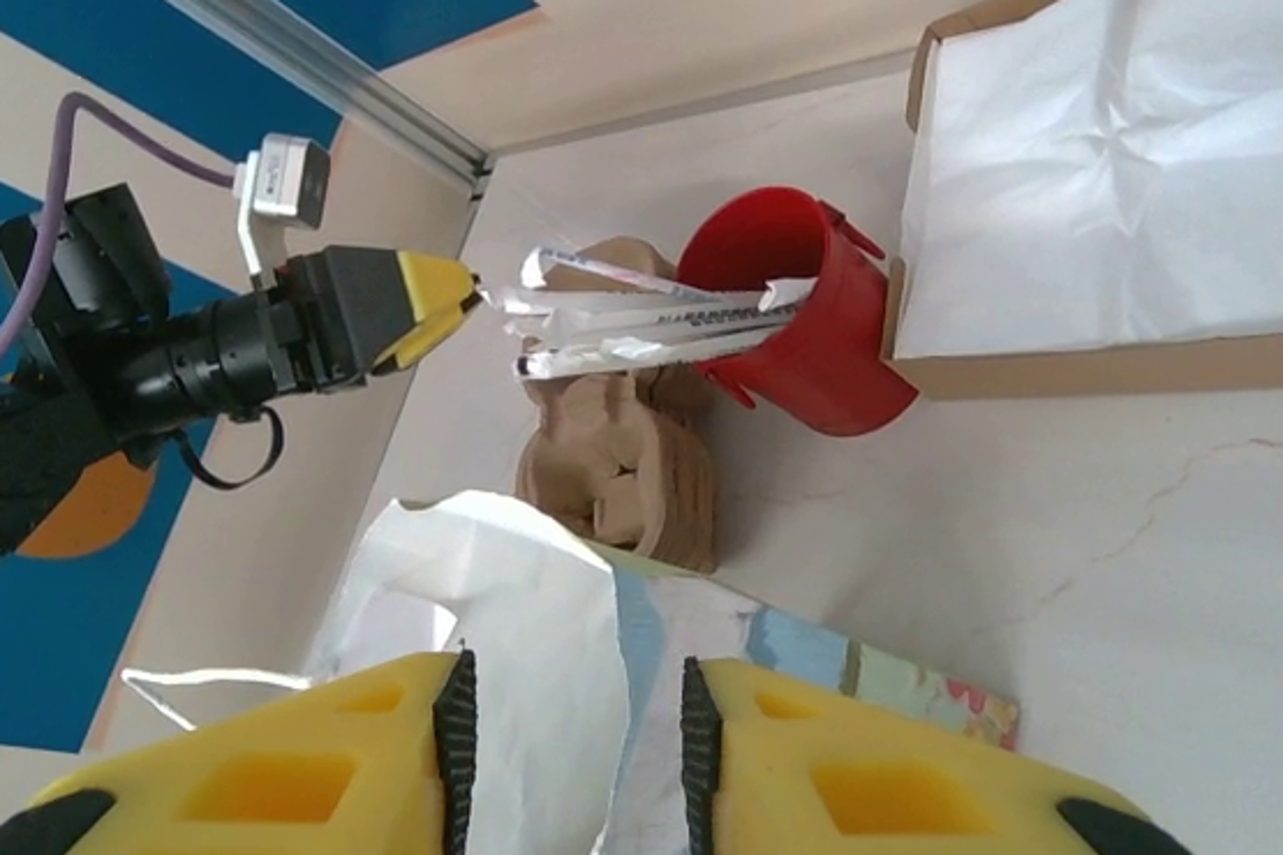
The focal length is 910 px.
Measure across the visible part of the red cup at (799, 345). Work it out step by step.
Real size ≈ 13.5 cm
Edge pixels: (761, 188), (820, 430)
Size in the image = sqrt((820 - 761)^2 + (430 - 188)^2) = 249 px
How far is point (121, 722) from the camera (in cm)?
77.6
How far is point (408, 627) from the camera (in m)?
0.329
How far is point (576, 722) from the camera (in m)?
0.370
